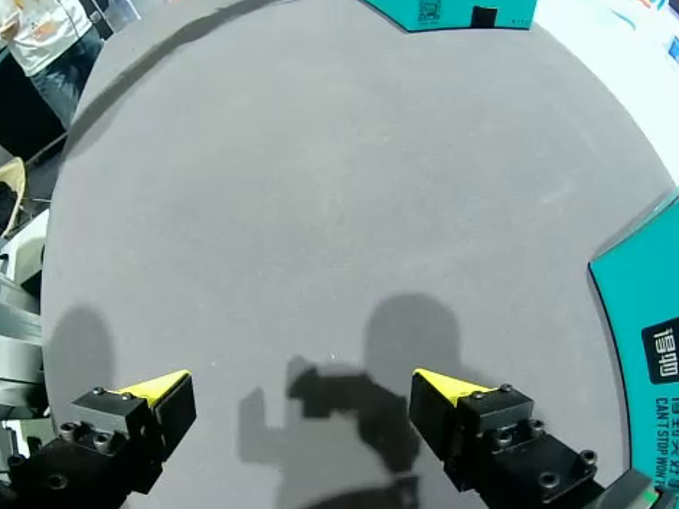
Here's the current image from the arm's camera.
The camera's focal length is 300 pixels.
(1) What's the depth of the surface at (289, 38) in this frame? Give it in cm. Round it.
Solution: The distance between the lens and the surface at (289, 38) is 39cm.
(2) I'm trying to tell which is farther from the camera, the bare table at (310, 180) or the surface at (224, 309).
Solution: Seen from the camera, of the bare table at (310, 180) and the surface at (224, 309) the further one is the bare table at (310, 180).
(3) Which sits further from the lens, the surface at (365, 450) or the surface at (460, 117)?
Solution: From the camera's viewpoint, the farther of the surface at (460, 117) and the surface at (365, 450) is the surface at (460, 117).
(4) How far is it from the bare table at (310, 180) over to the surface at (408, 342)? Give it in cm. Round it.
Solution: Measured in 3D, the distance from the bare table at (310, 180) to the surface at (408, 342) is 17cm.
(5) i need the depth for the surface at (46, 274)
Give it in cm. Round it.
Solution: The estimated depth of the surface at (46, 274) from the camera is 27cm.
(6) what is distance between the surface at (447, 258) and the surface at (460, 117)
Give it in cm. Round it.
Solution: distance from the surface at (447, 258) to the surface at (460, 117) is roughly 17cm
